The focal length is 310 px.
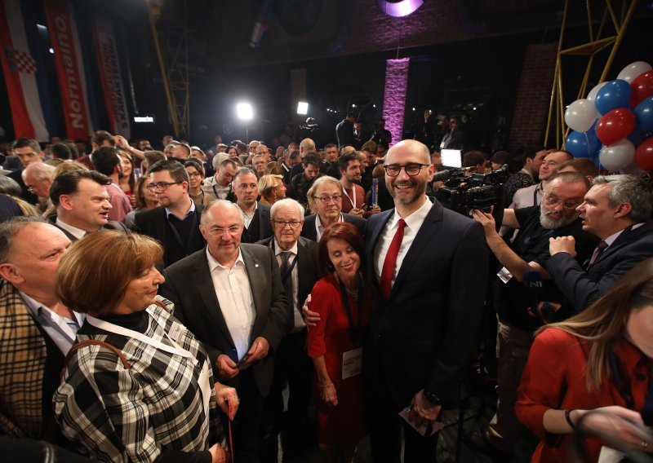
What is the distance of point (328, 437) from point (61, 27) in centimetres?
1130

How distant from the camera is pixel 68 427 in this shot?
99 cm

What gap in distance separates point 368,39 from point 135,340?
10157 mm

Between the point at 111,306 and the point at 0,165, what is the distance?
6.36 m

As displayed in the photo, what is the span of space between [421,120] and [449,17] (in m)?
2.48

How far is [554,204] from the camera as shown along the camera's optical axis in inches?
76.3

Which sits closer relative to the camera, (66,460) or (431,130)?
(66,460)

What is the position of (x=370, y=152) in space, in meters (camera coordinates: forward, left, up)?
(5.75, -0.83, 1.48)

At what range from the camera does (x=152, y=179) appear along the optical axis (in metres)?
2.47

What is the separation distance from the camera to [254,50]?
38.0 feet

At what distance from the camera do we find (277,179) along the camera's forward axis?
3703 mm

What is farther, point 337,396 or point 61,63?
point 61,63

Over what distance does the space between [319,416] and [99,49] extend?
38.4 ft

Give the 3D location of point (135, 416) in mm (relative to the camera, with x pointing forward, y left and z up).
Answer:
(1025, 634, -615)

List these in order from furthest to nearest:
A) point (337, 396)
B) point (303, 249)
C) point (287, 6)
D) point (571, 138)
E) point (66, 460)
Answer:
point (287, 6)
point (571, 138)
point (303, 249)
point (337, 396)
point (66, 460)

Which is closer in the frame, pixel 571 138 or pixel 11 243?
pixel 11 243

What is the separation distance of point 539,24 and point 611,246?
24.9ft

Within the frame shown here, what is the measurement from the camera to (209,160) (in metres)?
9.83

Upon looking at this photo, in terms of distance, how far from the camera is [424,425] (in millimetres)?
1606

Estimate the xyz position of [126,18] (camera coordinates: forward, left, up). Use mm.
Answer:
(9812, 6330, 6770)

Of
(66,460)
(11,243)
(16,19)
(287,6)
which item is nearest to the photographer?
(66,460)

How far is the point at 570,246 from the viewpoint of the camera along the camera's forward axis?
1.76 metres

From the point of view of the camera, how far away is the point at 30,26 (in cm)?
728
